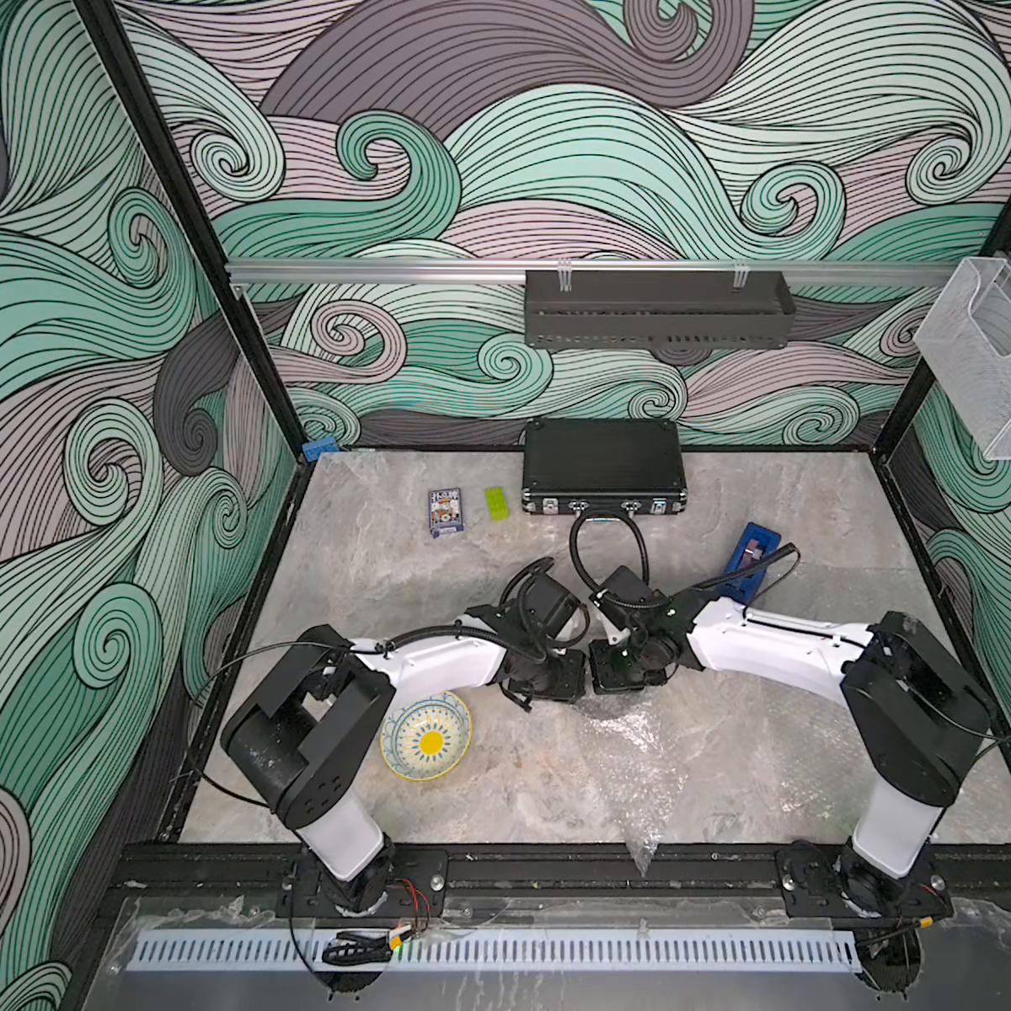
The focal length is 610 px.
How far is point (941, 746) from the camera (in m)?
0.47
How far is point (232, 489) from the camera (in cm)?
103.6
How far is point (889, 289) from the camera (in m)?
1.02
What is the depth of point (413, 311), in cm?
105.7
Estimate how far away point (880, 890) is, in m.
0.64
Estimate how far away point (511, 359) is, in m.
1.13
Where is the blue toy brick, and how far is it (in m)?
(313, 451), 1.246 m
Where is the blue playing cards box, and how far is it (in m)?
(442, 505), 1.125 m
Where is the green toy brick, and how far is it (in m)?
(495, 498), 1.140 m
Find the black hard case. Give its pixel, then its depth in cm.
(583, 467), 114.6 cm
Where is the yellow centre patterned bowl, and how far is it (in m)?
(428, 744), 0.855 m
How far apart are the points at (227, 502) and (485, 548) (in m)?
0.44
